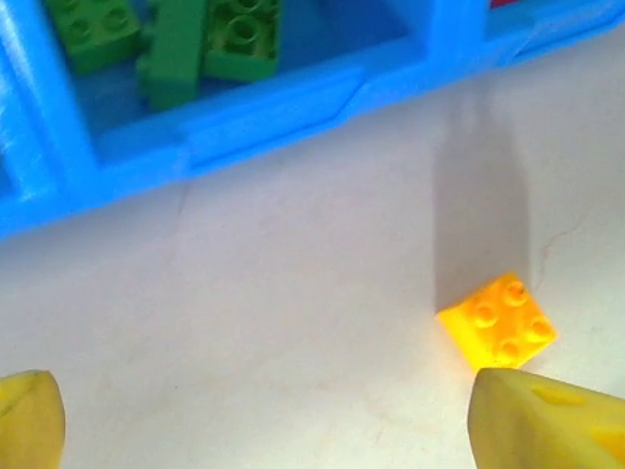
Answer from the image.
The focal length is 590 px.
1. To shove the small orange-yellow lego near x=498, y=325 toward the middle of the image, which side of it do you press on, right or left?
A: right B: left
A
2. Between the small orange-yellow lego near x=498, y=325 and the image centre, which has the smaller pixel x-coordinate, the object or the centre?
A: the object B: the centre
B
